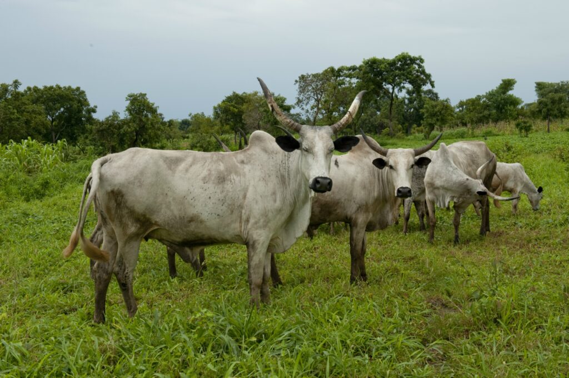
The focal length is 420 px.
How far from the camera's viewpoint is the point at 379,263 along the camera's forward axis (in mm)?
6305

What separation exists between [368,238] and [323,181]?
442 cm

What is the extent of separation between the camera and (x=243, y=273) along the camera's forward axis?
19.4ft

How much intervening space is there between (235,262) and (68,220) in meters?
4.19

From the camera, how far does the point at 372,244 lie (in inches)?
296

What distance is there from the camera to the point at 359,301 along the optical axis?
461cm

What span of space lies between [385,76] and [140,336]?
3436 cm

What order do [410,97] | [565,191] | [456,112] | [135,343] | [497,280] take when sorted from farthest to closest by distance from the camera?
[410,97] → [456,112] → [565,191] → [497,280] → [135,343]

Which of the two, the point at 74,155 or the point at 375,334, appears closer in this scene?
the point at 375,334

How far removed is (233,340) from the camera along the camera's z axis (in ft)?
10.8

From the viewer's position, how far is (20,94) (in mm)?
35375

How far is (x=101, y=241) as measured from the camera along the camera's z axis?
4824mm

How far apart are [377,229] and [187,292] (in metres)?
2.62

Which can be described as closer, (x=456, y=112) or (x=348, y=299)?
(x=348, y=299)

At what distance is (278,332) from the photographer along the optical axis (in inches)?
138

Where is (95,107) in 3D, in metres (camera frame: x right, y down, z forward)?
(-19.73, -8.54, 43.97)

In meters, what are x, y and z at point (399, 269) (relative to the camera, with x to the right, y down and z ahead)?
(1.62, 1.14, 5.95)

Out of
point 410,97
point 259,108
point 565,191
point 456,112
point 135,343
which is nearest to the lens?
point 135,343

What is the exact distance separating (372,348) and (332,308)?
0.76 metres

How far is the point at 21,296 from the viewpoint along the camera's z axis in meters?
4.82

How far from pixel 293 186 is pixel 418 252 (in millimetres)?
3445

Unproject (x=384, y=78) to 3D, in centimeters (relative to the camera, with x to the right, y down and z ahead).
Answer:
(827, -917, 3488)

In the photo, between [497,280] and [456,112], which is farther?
[456,112]
